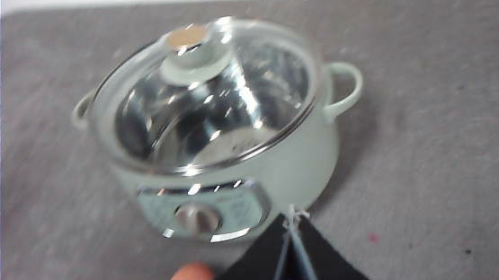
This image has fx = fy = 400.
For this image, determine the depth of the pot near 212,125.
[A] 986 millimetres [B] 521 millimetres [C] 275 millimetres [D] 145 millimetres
B
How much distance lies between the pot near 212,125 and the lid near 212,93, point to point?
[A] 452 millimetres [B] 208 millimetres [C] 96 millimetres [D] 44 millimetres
D
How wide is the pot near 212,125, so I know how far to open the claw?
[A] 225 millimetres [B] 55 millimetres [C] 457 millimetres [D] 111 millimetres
A
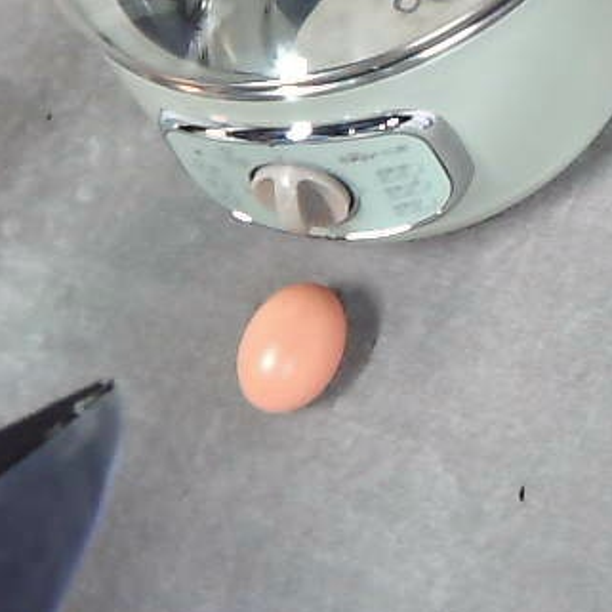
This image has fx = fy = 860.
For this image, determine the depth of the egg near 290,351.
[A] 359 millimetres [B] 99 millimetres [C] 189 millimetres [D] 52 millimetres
A
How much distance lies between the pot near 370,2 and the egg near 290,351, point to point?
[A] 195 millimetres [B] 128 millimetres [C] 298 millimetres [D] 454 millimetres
A
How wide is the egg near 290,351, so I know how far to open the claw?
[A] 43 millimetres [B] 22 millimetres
A
